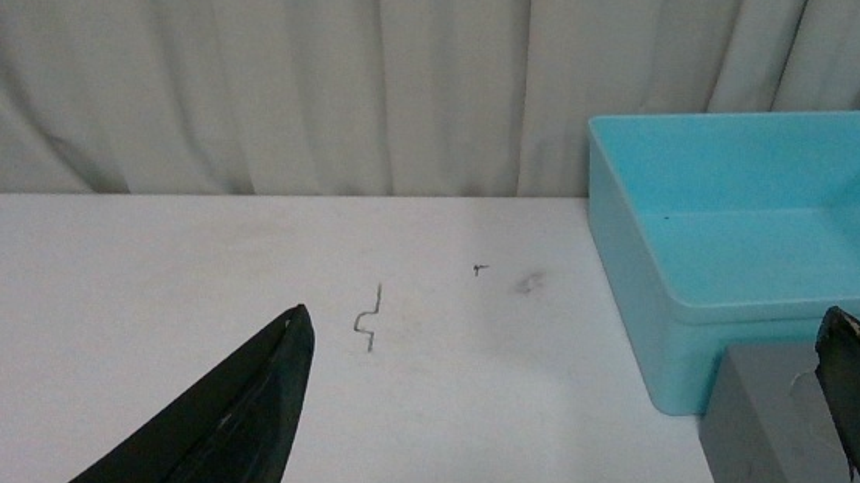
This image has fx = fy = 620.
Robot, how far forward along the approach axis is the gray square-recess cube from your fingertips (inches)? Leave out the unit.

4.1

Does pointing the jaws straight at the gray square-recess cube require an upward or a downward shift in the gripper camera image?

down

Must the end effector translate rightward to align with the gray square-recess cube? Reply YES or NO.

YES

